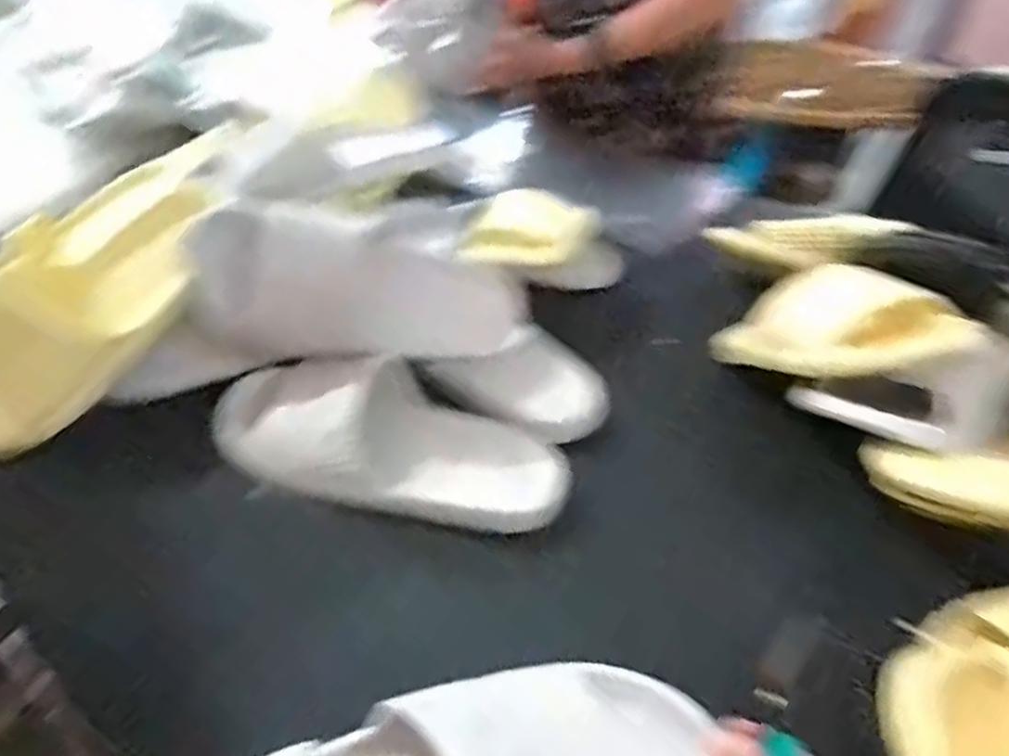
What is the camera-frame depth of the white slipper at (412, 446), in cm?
53.3
